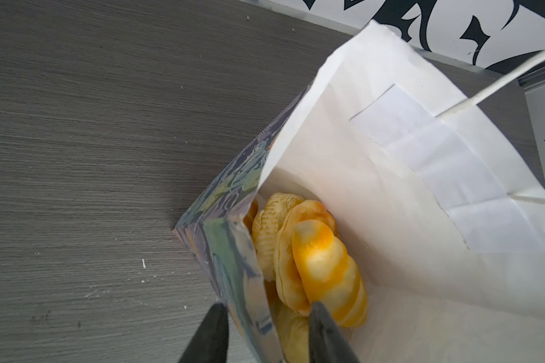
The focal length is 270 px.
the bread at (333,284) L-R distance from jaws = 0.056 meters to the right
TCP to the bread at (333,284) along tool axis = 0.078 meters
